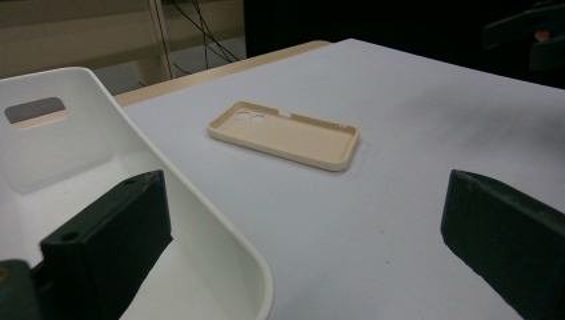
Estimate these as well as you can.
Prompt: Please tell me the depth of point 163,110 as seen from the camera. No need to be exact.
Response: 0.39 meters

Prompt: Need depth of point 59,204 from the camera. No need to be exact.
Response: 0.25 meters

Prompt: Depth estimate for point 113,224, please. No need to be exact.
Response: 0.06 meters

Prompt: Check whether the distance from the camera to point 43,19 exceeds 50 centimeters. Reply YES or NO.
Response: YES

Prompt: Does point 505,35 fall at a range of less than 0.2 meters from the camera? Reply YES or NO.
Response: NO

